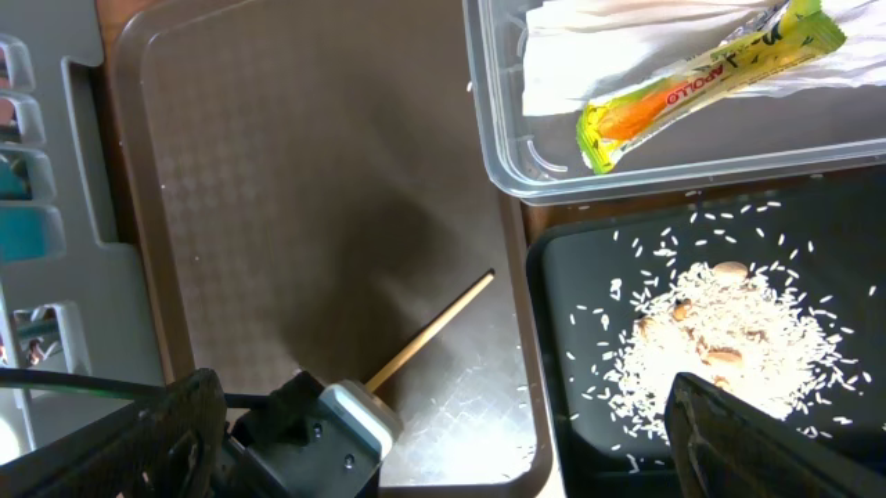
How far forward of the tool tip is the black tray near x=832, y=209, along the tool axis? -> 17.0 cm.
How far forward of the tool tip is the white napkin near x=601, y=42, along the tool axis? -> 21.1 cm.
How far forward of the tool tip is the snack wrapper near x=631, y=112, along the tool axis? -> 19.3 cm.
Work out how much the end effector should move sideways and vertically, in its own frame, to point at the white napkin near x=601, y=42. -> Right by 9.2 cm, up by 7.2 cm.
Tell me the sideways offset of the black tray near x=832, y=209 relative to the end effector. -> Right by 22.4 cm.
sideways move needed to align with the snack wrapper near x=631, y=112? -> Right by 10.9 cm.
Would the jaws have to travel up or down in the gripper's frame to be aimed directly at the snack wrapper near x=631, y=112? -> Up.
